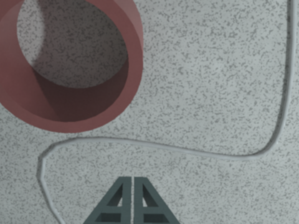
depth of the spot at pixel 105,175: 12.3 inches
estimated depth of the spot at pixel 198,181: 12.4 inches
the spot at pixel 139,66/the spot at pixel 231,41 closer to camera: The spot at pixel 139,66
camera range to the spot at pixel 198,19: 9.9 inches
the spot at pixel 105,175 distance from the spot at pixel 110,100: 3.8 inches
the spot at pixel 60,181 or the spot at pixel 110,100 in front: The spot at pixel 110,100
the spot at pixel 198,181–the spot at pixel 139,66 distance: 5.4 inches
